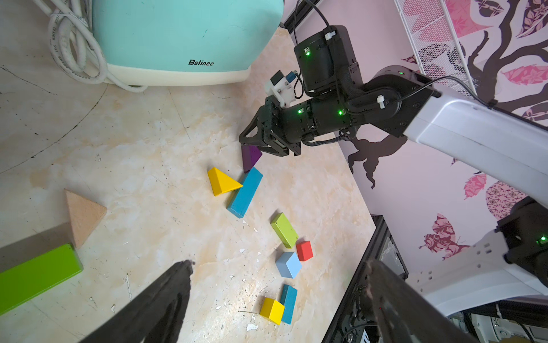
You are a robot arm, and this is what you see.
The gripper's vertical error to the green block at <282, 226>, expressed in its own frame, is 0.183 m down.
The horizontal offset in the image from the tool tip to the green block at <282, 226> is 0.014 m to the right.
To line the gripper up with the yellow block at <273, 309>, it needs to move 0.004 m to the left.
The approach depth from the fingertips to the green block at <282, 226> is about 0.220 m.
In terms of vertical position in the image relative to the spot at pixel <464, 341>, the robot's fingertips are further up.
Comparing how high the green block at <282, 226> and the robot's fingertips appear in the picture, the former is higher.
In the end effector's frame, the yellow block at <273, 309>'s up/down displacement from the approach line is 0.238 m down.
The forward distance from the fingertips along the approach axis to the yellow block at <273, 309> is 0.110 m.
